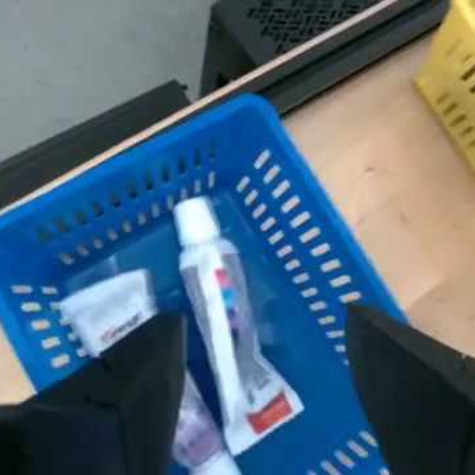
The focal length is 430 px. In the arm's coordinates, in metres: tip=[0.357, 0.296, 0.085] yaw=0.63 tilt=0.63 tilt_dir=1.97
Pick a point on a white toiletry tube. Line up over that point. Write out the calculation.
White toiletry tube: at (221, 317)
Going straight down, the gripper lands at: (225, 329)
Gap right in the picture ≈ -0.001 m
Gap up in the picture ≈ 0.005 m
Picture right, in the arm's axes = (cos(yaw), sin(yaw)) = (cos(0.63), sin(0.63)) = (0.808, 0.589)
Picture up, in the arm's axes = (-sin(yaw), cos(yaw)) = (-0.589, 0.808)
Move = gap right * picture right + gap up * picture up = -0.001 * (0.808, 0.589) + 0.005 * (-0.589, 0.808) = (-0.004, 0.003) m
Target = tip + move = (0.357, 0.296) + (-0.004, 0.003) = (0.353, 0.299) m
Length of the move = sqrt((-0.004)^2 + 0.003^2) = 0.005 m
Already lined up (within 0.02 m)? 0.005 < 0.02, so yes
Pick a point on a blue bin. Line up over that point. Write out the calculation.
Blue bin: at (62, 264)
Going straight down, the gripper lands at: (225, 329)
Gap right in the picture ≈ -0.065 m
Gap up in the picture ≈ 0.026 m
Picture right, in the arm's axes = (cos(yaw), sin(yaw)) = (cos(0.63), sin(0.63)) = (0.808, 0.589)
Picture up, in the arm's axes = (-sin(yaw), cos(yaw)) = (-0.589, 0.808)
Move = gap right * picture right + gap up * picture up = -0.065 * (0.808, 0.589) + 0.026 * (-0.589, 0.808) = (-0.068, -0.017) m
Target = tip + move = (0.357, 0.296) + (-0.068, -0.017) = (0.289, 0.279) m
Length of the move = sqrt((-0.068)^2 + (-0.017)^2) = 0.070 m
Already lined up (within 0.02 m)? 0.070 >= 0.02, so no
